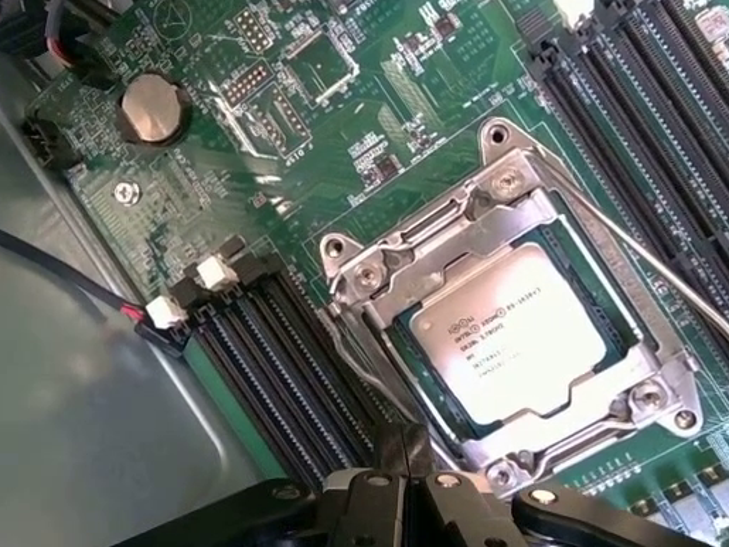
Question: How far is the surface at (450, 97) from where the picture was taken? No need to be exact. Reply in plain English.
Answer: I'd say 156 millimetres.

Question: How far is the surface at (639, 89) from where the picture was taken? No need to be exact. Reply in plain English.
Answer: I'd say 144 millimetres.

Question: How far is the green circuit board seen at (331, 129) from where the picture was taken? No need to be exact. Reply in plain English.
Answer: I'd say 163 millimetres.

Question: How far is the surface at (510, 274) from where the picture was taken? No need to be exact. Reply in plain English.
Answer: I'd say 151 millimetres.

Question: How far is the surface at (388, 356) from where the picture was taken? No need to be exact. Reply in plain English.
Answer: I'd say 163 millimetres.

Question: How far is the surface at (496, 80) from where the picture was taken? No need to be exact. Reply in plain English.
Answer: I'd say 153 millimetres.

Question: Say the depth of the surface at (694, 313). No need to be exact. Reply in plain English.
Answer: The surface at (694, 313) sits about 148 millimetres away.

